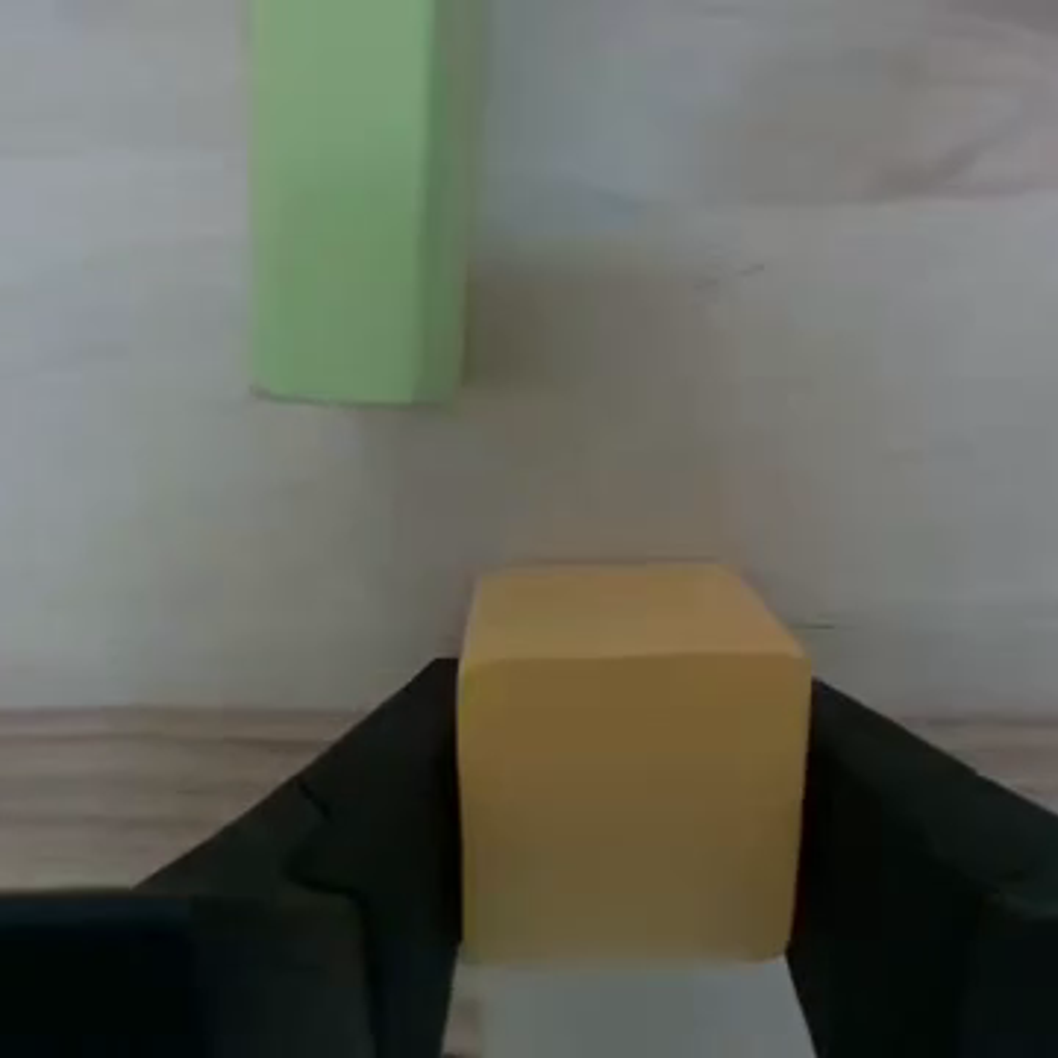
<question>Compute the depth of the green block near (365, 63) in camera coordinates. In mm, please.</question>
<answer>68 millimetres</answer>
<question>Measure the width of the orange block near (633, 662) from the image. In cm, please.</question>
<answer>2.9 centimetres</answer>
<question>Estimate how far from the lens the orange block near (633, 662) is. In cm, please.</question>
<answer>7.8 centimetres</answer>
